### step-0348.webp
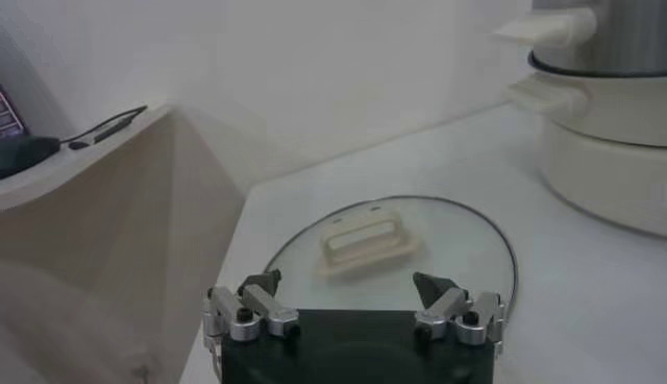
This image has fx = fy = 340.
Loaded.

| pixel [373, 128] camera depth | 64.8 cm |
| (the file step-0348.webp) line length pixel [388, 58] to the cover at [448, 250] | 37.1 cm |
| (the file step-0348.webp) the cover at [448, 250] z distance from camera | 36.4 cm |
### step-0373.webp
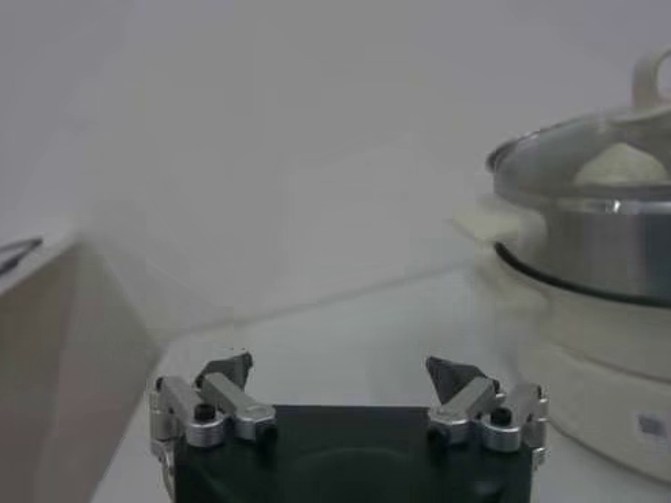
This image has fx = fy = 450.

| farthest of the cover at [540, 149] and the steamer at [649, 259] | The cover |
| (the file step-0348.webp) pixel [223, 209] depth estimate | 70.9 cm |
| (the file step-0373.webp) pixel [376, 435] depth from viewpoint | 15.0 cm |
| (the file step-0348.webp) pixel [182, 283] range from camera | 79.0 cm |
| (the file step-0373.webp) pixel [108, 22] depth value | 53.9 cm |
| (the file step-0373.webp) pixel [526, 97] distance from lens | 62.8 cm |
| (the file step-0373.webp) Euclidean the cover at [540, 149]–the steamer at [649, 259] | 17.3 cm |
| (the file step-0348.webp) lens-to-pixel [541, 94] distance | 30.7 cm |
